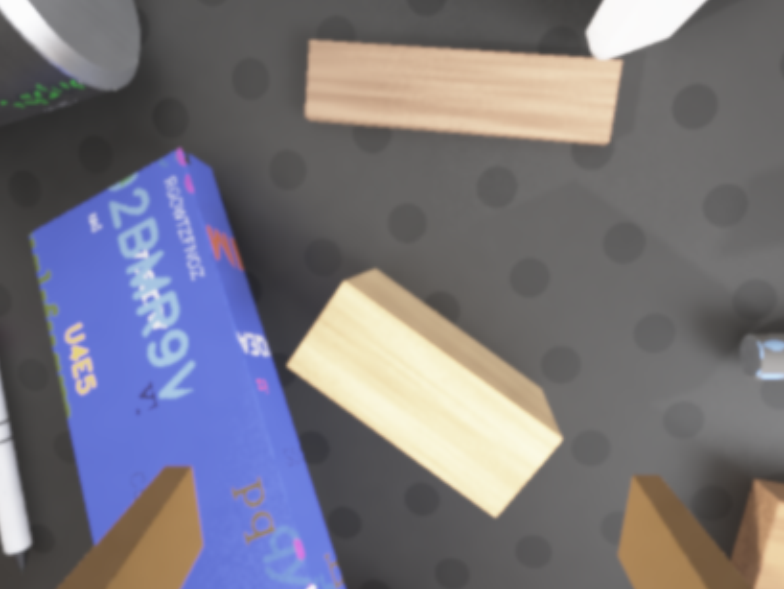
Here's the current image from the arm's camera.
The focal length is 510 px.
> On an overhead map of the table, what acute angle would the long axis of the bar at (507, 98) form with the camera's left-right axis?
about 5 deg
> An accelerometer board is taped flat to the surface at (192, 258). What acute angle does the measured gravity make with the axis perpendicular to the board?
about 20 deg
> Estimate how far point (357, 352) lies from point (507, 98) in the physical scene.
about 93 millimetres
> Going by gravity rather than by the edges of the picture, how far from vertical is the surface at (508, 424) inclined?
about 90 deg
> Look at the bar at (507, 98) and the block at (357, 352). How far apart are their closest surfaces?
about 48 millimetres
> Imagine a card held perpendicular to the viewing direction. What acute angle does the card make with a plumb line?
about 79 deg
